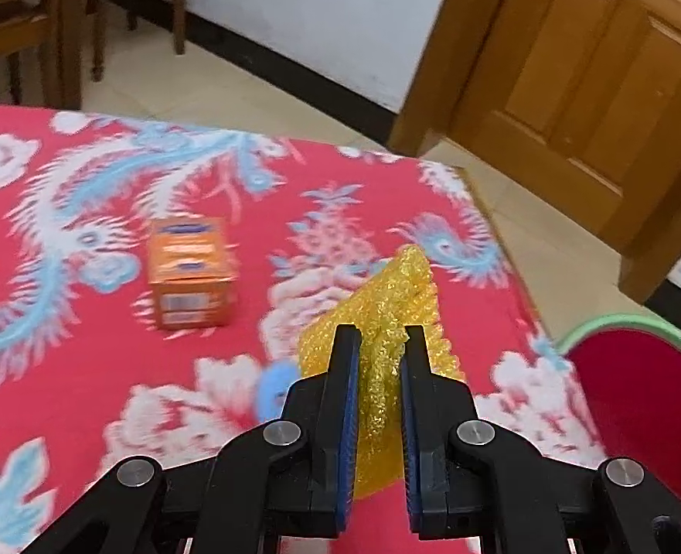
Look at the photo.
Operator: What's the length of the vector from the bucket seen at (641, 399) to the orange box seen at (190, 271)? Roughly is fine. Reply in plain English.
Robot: Estimated: 471 millimeters.
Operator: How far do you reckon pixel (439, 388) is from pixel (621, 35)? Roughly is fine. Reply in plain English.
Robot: Around 1506 millimeters.
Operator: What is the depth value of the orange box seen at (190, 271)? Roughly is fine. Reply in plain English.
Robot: It's about 241 millimeters away.
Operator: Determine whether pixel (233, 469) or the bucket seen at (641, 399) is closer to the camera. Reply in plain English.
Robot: Should be pixel (233, 469).
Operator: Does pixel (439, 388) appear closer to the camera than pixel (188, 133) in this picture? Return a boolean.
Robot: true
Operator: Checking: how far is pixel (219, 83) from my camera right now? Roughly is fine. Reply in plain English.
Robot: 1562 millimeters.
